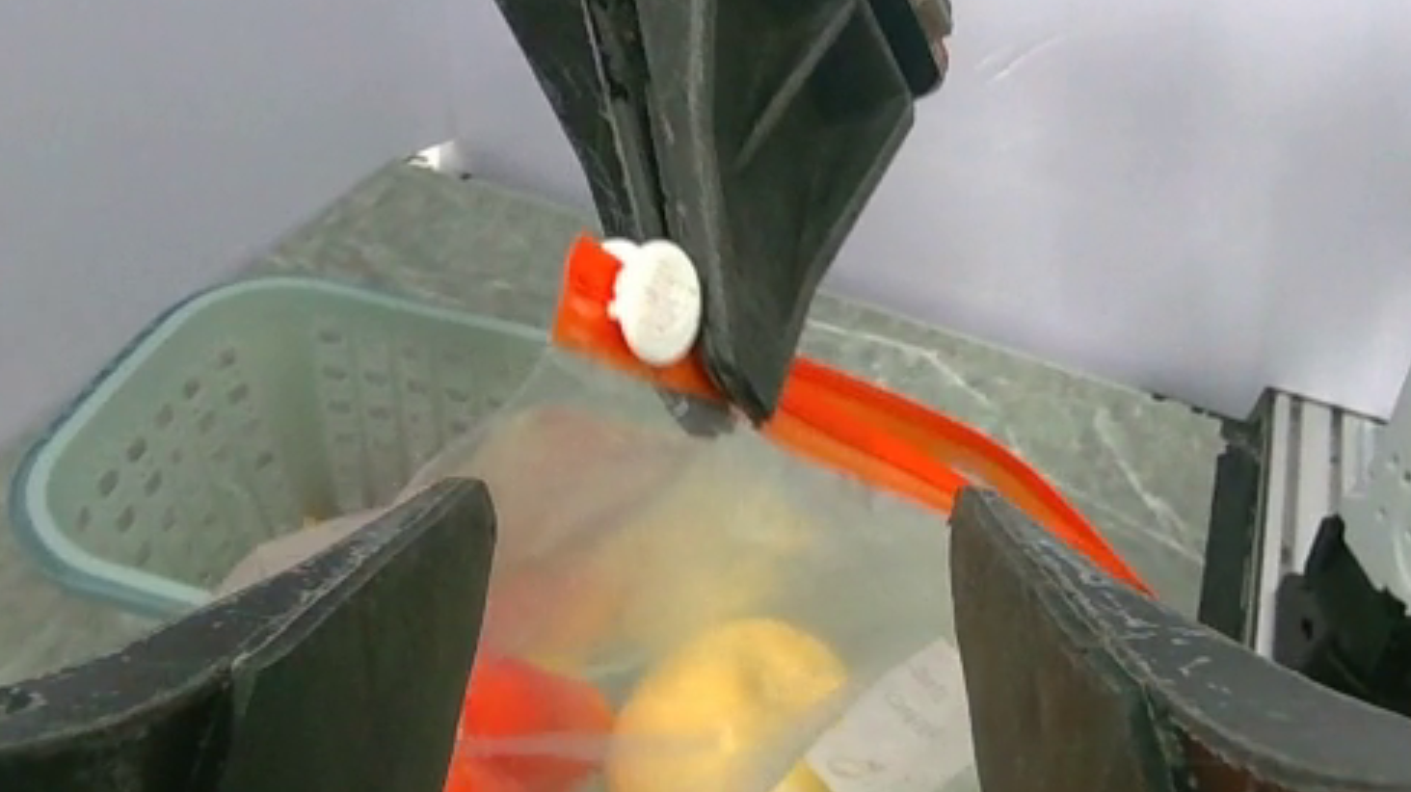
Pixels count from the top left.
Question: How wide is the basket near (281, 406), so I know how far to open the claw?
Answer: Approximately 21 centimeters.

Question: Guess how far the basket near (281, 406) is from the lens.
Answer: Depth: 59 centimeters.

